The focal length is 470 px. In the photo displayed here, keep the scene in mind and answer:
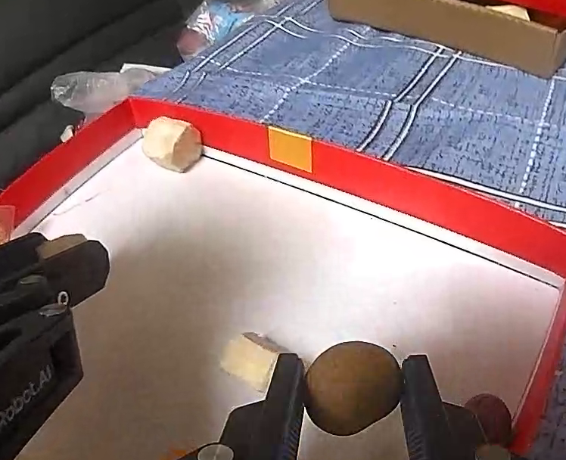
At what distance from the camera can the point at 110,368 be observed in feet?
0.551

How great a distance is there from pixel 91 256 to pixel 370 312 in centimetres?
10.3

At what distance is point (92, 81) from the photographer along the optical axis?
75.8 cm

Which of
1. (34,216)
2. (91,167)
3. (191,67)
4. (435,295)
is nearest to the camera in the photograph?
(435,295)

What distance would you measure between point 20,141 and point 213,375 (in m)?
0.907

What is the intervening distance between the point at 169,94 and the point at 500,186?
232mm

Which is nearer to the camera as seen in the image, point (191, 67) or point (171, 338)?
point (171, 338)

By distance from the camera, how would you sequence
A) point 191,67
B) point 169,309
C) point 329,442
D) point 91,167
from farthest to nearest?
point 191,67, point 91,167, point 169,309, point 329,442

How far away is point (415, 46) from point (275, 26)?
0.123 m

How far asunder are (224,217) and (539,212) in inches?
5.72

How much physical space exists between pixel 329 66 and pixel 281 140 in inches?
5.11

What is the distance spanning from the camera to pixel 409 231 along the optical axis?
18.6cm

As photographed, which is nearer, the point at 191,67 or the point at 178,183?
the point at 178,183

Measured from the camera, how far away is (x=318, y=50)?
0.336 m

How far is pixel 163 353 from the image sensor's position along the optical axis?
169 mm

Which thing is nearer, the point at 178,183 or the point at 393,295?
the point at 393,295

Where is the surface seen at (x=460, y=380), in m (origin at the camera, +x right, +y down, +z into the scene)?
(0.058, 0.049, 0.139)

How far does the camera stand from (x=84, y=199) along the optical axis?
0.249 meters

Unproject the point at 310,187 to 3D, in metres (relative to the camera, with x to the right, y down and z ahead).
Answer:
(0.012, -0.020, 0.213)

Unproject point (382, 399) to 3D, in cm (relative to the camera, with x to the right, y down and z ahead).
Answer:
(2.3, 4.0, 10.2)

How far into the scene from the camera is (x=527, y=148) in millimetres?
218

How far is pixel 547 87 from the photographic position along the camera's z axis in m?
0.257

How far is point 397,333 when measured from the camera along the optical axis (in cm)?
15.6
